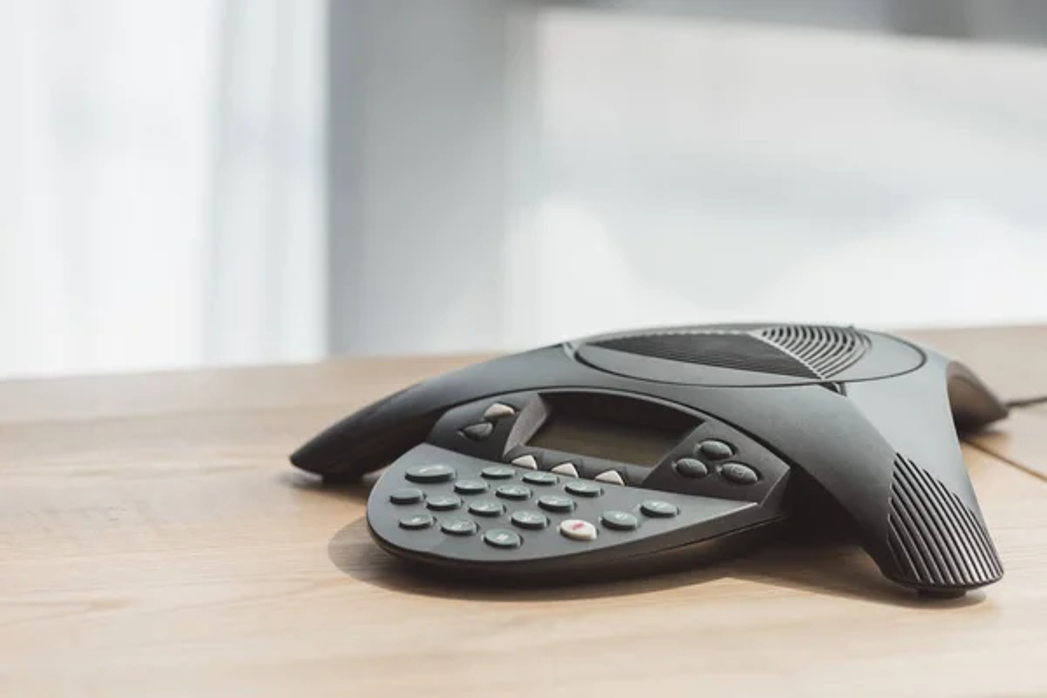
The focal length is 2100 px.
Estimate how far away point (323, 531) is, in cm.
97.7
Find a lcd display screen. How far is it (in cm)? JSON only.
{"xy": [608, 438], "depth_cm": 98.0}
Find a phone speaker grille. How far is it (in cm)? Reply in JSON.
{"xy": [754, 349], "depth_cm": 104.6}
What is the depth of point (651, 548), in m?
0.887
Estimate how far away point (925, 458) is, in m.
0.934
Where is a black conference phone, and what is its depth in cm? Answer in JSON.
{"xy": [674, 456], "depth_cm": 93.8}
